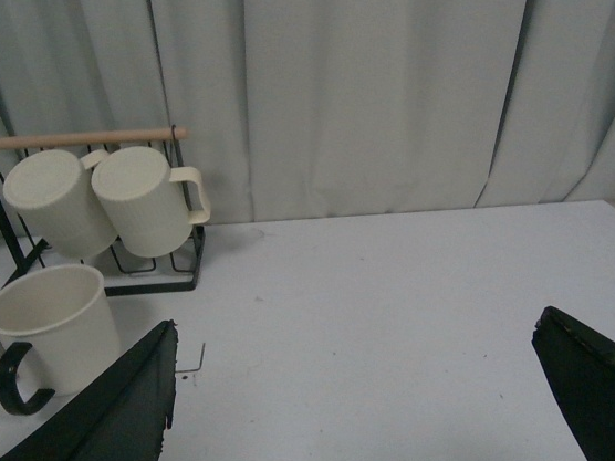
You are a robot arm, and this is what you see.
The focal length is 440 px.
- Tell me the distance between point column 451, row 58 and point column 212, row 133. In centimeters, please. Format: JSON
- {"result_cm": 30.3}
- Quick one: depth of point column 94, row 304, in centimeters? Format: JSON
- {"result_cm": 37.3}
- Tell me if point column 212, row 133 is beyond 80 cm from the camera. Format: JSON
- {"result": false}
